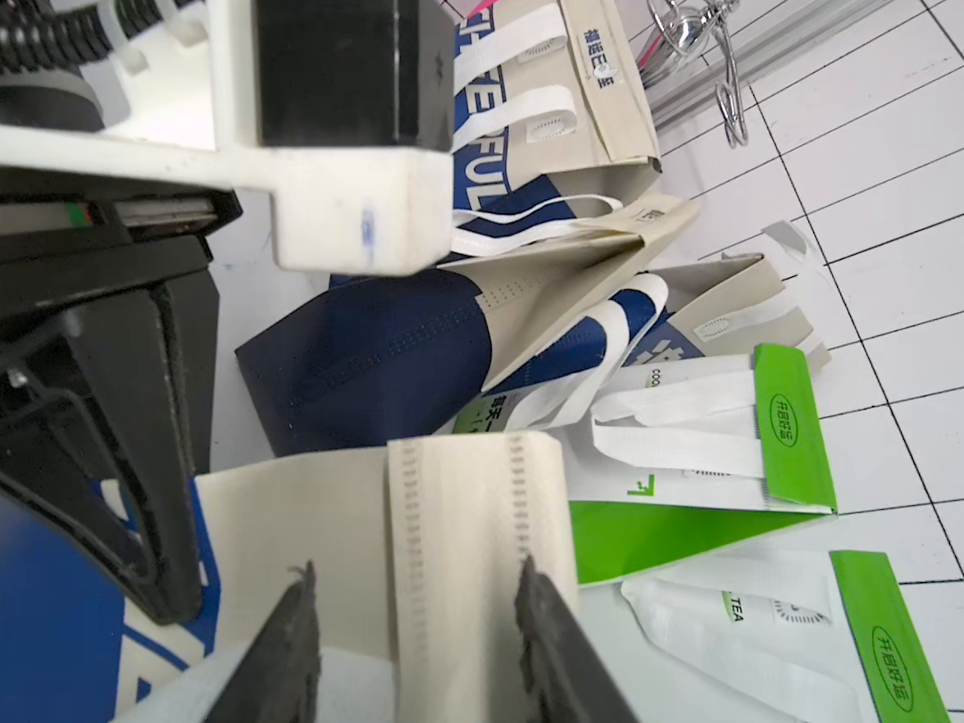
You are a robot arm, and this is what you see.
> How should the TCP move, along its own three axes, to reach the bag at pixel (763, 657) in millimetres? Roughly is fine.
207 millimeters right, 241 millimeters down and 143 millimeters forward in the hand's frame.
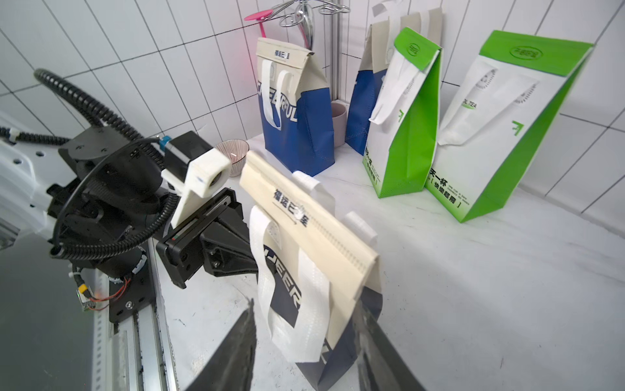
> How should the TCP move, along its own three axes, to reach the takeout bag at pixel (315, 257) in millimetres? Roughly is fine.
6 millimeters right, 2 millimeters up and 36 millimeters forward in the hand's frame.
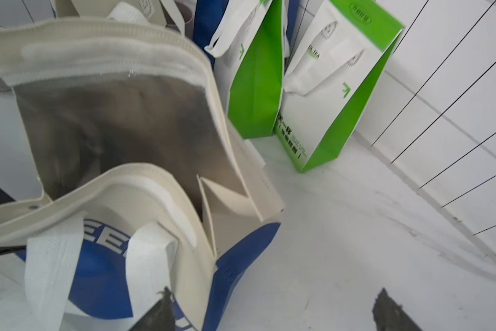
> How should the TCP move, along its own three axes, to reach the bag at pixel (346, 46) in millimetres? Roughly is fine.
88 millimeters right, 70 millimeters up and 300 millimeters forward in the hand's frame.
